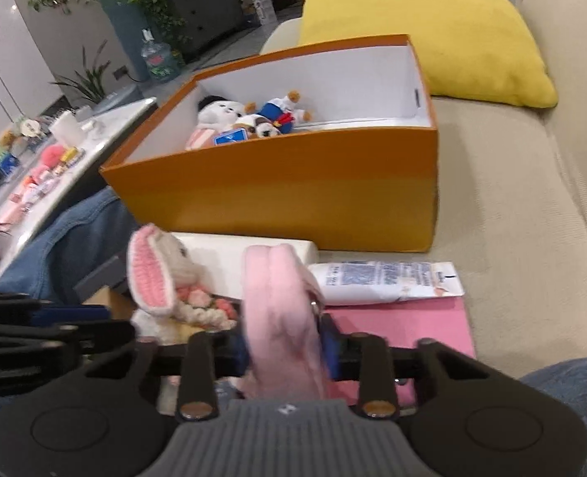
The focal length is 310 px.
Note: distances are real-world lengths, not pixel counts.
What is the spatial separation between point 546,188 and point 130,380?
38.3cm

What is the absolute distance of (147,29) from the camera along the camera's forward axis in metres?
2.104

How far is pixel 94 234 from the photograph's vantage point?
0.310 m

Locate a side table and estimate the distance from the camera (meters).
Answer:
(99, 132), 0.777 meters

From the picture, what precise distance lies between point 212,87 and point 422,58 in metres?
0.305

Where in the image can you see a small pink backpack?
(281, 320)

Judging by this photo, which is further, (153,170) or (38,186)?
(38,186)

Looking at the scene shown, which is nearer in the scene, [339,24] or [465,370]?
[465,370]

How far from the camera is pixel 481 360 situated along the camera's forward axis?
0.594ft

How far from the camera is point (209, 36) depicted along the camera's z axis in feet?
8.726

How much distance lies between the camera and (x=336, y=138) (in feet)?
0.580

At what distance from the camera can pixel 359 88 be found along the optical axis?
342mm

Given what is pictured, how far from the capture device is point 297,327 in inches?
4.89

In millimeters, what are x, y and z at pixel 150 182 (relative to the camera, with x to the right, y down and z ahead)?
(-126, -50, 251)

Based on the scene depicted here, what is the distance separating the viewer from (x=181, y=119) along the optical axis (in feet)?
1.179

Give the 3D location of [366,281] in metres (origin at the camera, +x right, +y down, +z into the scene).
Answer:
(0.053, 0.031, 0.219)

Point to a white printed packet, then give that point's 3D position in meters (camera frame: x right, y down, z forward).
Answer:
[384,281], at (0.066, 0.031, 0.216)

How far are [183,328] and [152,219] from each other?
139 mm

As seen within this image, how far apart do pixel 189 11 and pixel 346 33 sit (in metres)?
2.948

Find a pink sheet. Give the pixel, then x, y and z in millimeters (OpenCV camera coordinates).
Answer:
[410,323], at (86, 62, 211)

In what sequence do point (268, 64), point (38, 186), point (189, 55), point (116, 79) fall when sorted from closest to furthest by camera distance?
point (268, 64), point (38, 186), point (116, 79), point (189, 55)

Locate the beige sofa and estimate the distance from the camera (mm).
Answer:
(521, 215), 243 mm
